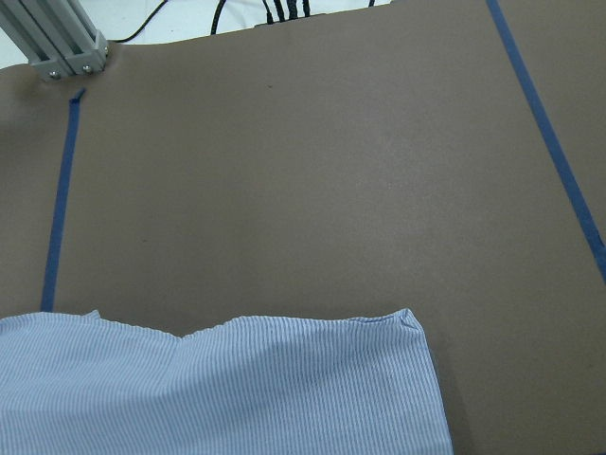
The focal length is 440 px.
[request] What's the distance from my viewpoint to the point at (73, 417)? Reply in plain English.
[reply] The point at (73, 417) sits about 287 mm away.
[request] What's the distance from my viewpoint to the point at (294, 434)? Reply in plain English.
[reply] The point at (294, 434) sits about 268 mm away.
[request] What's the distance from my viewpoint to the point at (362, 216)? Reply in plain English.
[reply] The point at (362, 216) sits about 331 mm away.
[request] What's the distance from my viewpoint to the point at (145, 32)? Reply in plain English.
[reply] The point at (145, 32) sits about 604 mm away.
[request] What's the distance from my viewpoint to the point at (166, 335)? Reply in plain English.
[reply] The point at (166, 335) sits about 306 mm away.
